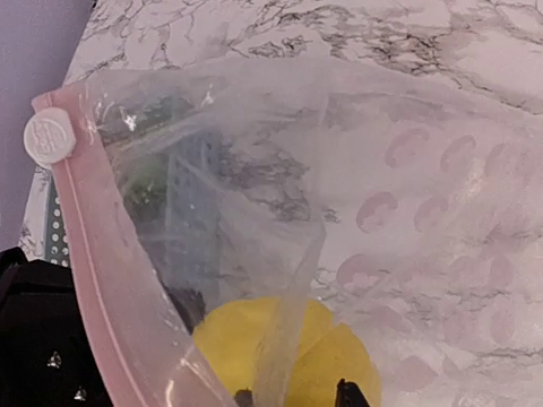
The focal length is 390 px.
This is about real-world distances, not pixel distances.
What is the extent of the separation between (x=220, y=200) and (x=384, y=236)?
5.97 inches

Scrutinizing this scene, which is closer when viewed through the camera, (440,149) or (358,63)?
(440,149)

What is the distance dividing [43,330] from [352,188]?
0.878 ft

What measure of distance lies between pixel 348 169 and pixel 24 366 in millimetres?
287

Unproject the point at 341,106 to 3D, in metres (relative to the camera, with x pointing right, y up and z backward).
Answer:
(0.064, 0.090, -0.352)

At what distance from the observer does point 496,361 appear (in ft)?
0.823

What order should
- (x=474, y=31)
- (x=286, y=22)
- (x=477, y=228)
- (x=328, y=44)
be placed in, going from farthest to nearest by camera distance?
(x=286, y=22)
(x=328, y=44)
(x=474, y=31)
(x=477, y=228)

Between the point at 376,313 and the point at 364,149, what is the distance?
14.1 cm

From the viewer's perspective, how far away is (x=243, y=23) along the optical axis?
1.400 feet

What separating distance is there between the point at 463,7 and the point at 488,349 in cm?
30.6

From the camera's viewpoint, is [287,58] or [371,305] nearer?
[371,305]

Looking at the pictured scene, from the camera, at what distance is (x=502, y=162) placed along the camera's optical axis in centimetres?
27.5

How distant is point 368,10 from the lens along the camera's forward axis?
0.354 m

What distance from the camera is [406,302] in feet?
0.965

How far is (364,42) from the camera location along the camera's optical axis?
35.0 centimetres

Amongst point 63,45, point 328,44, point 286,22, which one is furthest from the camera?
point 63,45

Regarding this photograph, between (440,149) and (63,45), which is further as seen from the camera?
(63,45)

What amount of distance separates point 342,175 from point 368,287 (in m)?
0.100

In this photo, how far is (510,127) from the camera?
275 millimetres

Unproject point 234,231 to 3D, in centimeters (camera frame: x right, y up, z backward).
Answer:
(-3.3, -2.5, -34.7)

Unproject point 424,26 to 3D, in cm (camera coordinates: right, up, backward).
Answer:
(14.3, 16.8, -32.3)

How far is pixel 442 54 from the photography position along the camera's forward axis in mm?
312

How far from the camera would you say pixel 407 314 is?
0.958ft
